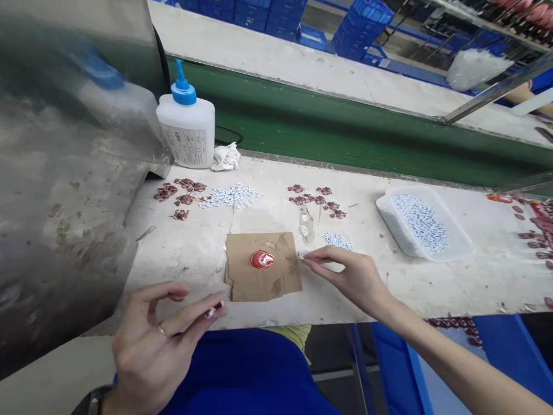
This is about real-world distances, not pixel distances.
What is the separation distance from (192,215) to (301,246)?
0.218m

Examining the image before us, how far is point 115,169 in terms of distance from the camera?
15.6 centimetres

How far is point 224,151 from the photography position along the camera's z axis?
330 mm

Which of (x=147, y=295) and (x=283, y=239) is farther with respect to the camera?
(x=283, y=239)

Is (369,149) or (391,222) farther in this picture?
(369,149)

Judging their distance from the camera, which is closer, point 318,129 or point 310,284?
point 310,284

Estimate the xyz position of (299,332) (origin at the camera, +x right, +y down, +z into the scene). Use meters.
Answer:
(0.054, 0.400, 0.439)

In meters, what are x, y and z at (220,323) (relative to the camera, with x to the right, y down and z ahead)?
(-0.084, 0.227, 0.256)

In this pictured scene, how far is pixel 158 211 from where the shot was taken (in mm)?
288

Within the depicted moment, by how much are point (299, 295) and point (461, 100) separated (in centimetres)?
139.7

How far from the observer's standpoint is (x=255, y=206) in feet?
1.170

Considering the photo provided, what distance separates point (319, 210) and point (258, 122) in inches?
13.47

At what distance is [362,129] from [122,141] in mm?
661

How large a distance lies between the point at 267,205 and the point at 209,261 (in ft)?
0.575

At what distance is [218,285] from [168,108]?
13.07 inches

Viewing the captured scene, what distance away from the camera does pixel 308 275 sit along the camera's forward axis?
327mm

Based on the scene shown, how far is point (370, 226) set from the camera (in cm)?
43.5

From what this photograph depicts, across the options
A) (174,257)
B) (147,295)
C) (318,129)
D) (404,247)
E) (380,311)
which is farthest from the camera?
(318,129)

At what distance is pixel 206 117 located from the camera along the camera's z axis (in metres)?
0.228

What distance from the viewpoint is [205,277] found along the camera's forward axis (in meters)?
0.272

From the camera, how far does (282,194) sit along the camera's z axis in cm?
39.1

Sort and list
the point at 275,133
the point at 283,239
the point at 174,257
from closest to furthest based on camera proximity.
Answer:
the point at 174,257 → the point at 283,239 → the point at 275,133

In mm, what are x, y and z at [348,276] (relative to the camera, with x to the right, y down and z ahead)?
(97, 124, 257)
